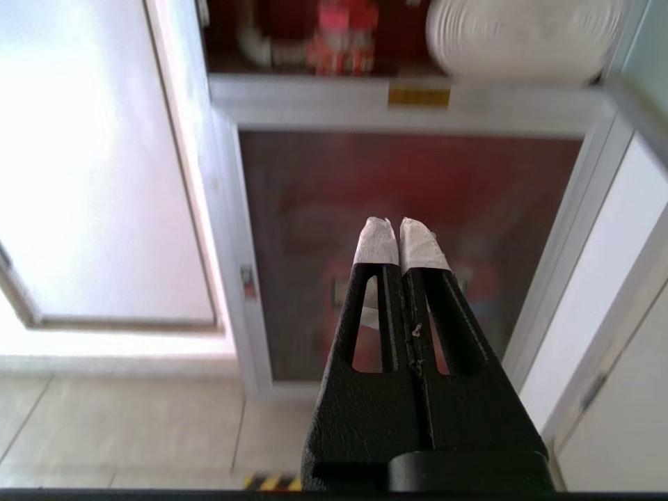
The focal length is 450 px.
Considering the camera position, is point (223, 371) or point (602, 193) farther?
point (223, 371)

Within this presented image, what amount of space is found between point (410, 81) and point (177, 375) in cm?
116.7

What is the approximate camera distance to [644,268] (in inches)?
26.83

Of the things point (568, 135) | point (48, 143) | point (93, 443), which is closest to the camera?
point (568, 135)

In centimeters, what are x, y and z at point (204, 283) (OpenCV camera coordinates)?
(-35.4, 9.1, 124.5)

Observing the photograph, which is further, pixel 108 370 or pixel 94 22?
pixel 108 370

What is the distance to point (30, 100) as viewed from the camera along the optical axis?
939mm

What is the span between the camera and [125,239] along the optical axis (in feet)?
3.80

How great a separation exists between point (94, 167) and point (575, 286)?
106.5cm

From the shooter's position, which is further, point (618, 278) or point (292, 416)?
point (292, 416)

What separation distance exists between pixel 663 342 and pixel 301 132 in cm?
65.6

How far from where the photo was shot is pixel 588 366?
839 millimetres

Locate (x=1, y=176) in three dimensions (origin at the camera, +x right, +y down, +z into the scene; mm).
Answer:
(-759, -169, 1053)

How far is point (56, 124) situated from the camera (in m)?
0.97

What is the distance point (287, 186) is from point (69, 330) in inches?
37.66

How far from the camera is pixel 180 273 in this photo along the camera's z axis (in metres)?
1.23

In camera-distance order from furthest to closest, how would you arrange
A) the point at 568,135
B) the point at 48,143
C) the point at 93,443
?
the point at 93,443
the point at 48,143
the point at 568,135

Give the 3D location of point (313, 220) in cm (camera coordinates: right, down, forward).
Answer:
(-3.7, -5.4, 83.0)

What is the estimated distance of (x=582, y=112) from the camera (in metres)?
0.67

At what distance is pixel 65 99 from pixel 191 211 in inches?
13.25

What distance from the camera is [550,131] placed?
697 millimetres

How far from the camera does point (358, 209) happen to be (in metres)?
0.81

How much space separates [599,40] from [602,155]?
0.588ft
